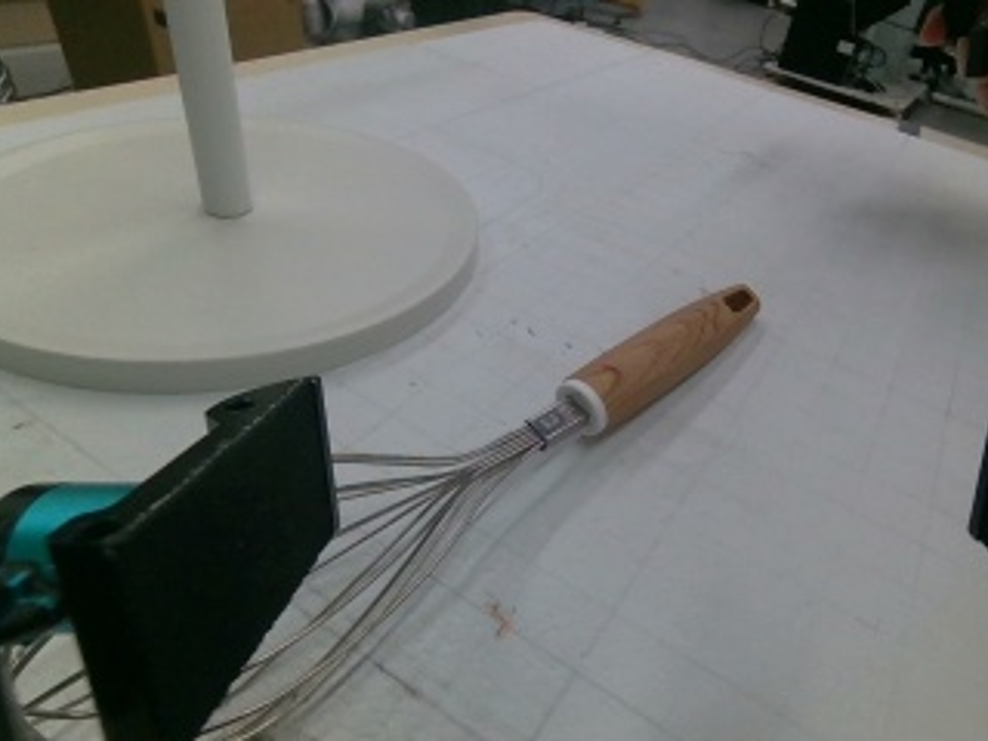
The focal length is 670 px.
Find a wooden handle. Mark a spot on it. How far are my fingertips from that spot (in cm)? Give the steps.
Where the fingertips would meet: pixel (643, 415), depth: about 11.4 cm
Wooden handle: pixel (637, 372), depth: about 22.6 cm
Forward = object depth - fingertip depth = 22.6 - 11.4 = 11.2 cm
Right of the fingertips: about 0.7 cm
Down from the fingertips: about -0.7 cm
Distance = sqrt(forward^2 + right^2 + down^2) = sqrt(11.2^2 + 0.7^2 + (-0.7)^2) = 11.2 cm
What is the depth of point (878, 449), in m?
0.247
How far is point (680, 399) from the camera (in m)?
0.250
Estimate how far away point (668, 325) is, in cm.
25.1
